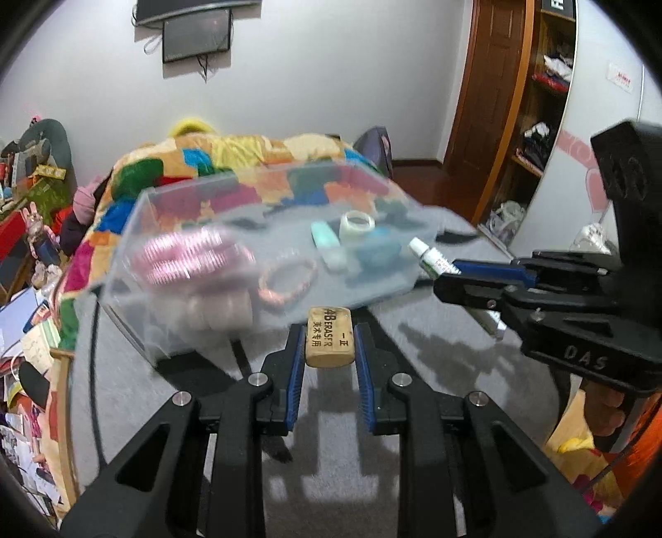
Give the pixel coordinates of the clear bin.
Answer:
(265, 257)

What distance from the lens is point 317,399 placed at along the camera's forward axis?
0.516 ft

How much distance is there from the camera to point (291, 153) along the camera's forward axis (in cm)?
75.3

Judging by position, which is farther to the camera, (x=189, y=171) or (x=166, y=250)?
(x=189, y=171)

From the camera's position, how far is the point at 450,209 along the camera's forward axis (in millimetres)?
1693

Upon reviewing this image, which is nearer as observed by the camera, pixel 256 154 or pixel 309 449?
pixel 309 449

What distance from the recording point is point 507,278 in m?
0.125

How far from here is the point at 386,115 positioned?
1.734 m

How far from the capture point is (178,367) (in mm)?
158

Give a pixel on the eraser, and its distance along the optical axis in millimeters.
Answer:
(329,337), 121 millimeters

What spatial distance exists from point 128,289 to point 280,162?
0.715 m

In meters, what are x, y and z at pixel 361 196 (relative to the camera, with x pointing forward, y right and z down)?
(0.297, 0.037, -0.086)

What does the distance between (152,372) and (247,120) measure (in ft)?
5.376

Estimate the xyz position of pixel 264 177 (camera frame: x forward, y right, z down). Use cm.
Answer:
(25.9, -7.3, -9.9)

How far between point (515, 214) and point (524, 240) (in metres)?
0.267

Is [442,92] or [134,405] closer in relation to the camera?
[134,405]

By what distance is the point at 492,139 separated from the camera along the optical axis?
1575 mm

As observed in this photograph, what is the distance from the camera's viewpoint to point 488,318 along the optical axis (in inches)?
5.07

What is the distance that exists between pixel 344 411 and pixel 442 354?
94 mm
